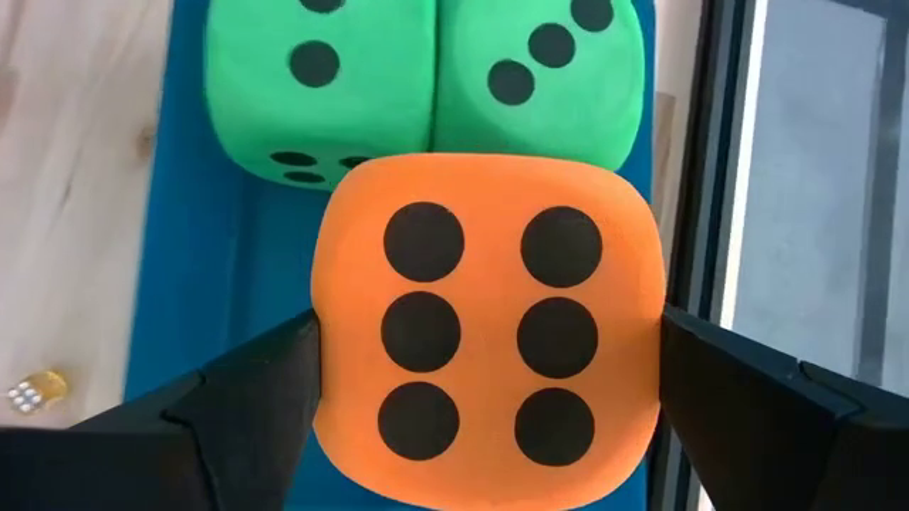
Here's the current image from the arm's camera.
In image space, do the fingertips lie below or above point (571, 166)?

The fingertips appear below point (571, 166) in the frame.

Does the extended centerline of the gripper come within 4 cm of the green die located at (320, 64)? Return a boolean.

False

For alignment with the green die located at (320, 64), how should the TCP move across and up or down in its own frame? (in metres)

Move 0.055 m left and 0.060 m up.

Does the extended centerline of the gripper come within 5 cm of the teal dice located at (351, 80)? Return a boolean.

False

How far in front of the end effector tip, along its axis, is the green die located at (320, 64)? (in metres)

Looks like 0.072 m.

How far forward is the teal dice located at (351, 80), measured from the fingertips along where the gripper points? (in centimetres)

Approximately 7.2 cm.

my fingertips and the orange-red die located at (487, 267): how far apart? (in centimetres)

approx 1.9 cm

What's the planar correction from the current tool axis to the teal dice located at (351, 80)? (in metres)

Move 0.045 m left and 0.055 m up.

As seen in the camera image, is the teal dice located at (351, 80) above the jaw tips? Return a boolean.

True.

